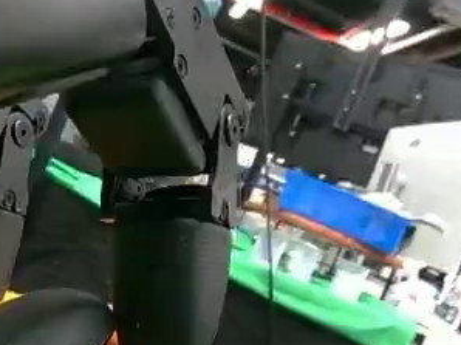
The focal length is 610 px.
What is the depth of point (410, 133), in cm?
168.1
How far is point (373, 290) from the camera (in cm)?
113.1
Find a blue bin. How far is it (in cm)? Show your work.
Position in the image: (351, 209)
Edge pixels: (282, 186), (404, 238)
Apparent span = √((404 - 282)² + (238 - 186)²) = 133 px
Actual span ≈ 23.8 cm
Depth = focal length × actual span / apparent span = 610 × 23.8 / 133 = 109.2 cm
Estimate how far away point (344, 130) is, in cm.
239.4
